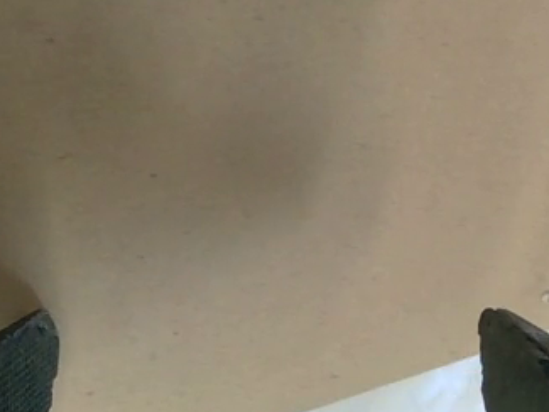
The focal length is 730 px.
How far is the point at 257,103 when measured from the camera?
6.27 inches

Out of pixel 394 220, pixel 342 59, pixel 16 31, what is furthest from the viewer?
pixel 394 220

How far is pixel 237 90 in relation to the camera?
156 mm

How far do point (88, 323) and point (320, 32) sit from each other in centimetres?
8.1

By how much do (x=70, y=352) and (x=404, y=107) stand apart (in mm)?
97

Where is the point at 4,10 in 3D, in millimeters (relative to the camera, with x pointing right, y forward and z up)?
(-47, 128, 34)

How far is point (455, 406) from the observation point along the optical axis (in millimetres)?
235

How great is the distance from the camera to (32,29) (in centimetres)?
13.1

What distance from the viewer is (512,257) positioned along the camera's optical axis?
0.221m

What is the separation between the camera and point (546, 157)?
212mm

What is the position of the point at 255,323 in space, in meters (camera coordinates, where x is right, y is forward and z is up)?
(-0.005, 0.181, -0.029)

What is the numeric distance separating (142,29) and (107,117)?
18 mm

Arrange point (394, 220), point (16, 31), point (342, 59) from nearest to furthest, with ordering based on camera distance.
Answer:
point (16, 31)
point (342, 59)
point (394, 220)

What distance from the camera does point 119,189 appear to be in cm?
15.0

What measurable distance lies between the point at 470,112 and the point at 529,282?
0.227ft

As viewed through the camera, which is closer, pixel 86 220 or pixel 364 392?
pixel 86 220

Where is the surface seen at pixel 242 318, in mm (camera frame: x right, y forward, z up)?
(-8, 178, -28)

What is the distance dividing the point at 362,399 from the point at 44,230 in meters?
0.111

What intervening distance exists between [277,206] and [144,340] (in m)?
0.044

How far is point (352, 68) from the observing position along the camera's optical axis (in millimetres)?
168

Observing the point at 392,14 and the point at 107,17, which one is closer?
the point at 107,17

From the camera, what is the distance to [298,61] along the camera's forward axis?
0.526ft

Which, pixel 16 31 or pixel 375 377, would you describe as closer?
pixel 16 31
